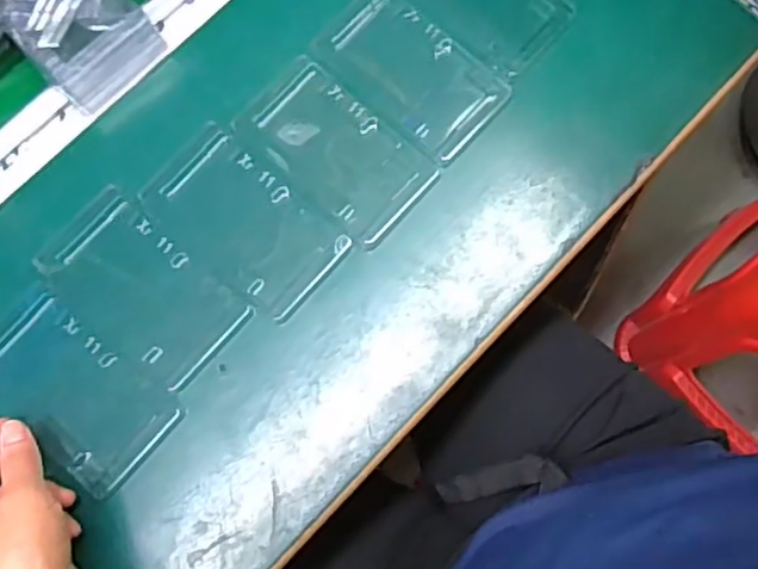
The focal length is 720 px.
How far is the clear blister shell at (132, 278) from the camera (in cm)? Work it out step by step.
Opposite edges: (69, 224), (212, 357)
Actual span ≈ 12.6 cm
Span in pixels = sqrt((212 - 69)^2 + (357 - 224)^2) = 195 px
Distance from the camera = focal length * actual span / span in pixels = 720 * 12.6 / 195 = 46.5 cm
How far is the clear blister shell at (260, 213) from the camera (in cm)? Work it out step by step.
Opposite edges: (173, 159), (315, 289)
Actual span ≈ 12.6 cm
Span in pixels = sqrt((315 - 173)^2 + (289 - 159)^2) = 193 px
Distance from the camera = focal length * actual span / span in pixels = 720 * 12.6 / 193 = 47.0 cm
